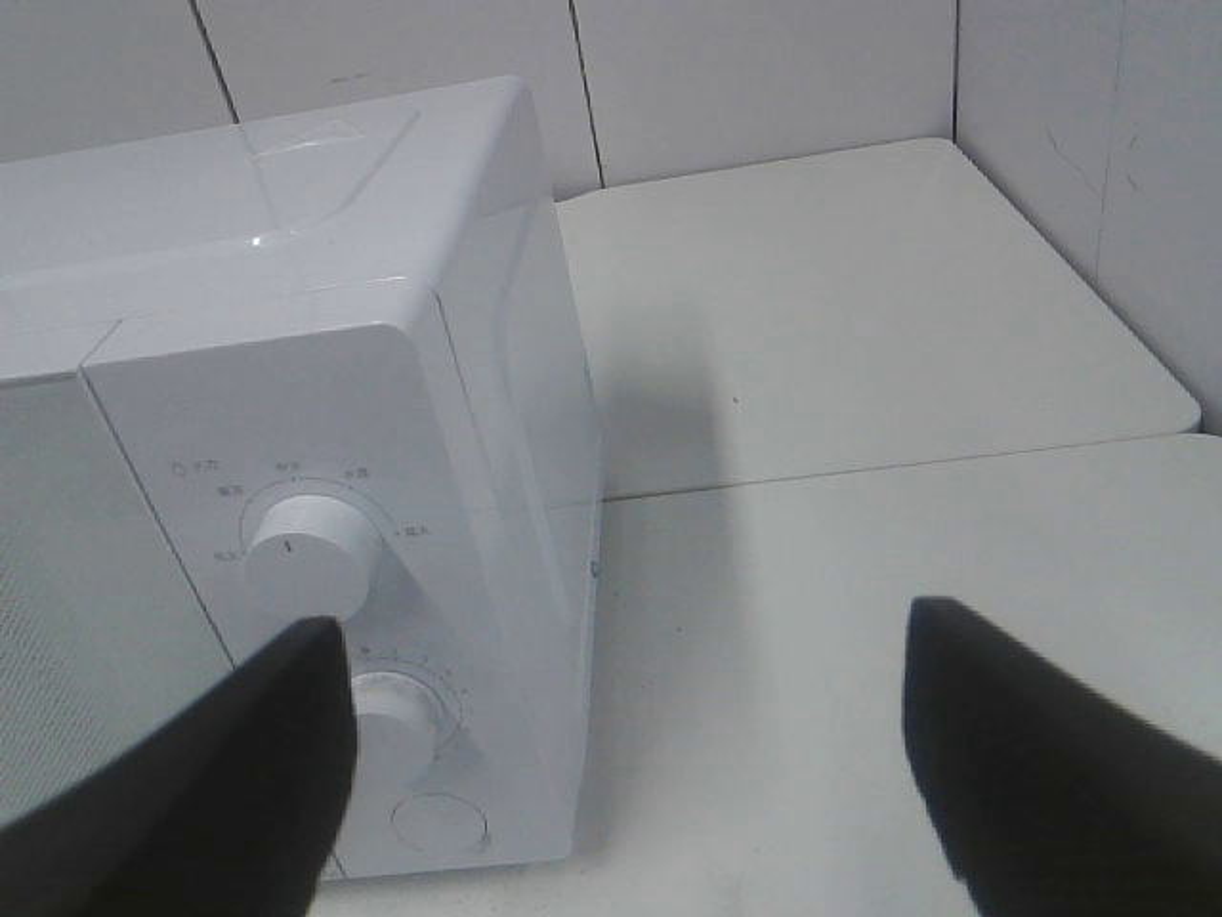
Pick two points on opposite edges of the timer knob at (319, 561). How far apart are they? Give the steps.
Physical span ~ 3.4 cm
Endpoints: (253, 539), (370, 578)
Span in pixels = sqrt((370 - 253)**2 + (578 - 539)**2) = 123 px
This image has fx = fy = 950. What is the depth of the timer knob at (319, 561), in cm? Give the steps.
Depth = focal length * physical span / span in pixels = 950 * 3.4 / 123 = 26.3 cm
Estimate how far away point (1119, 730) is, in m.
0.084
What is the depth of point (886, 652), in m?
0.449
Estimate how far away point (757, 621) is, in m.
0.478
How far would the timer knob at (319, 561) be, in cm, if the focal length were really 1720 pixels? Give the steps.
Depth = focal length * physical span / span in pixels = 1720 * 3.4 / 123 = 47.5 cm
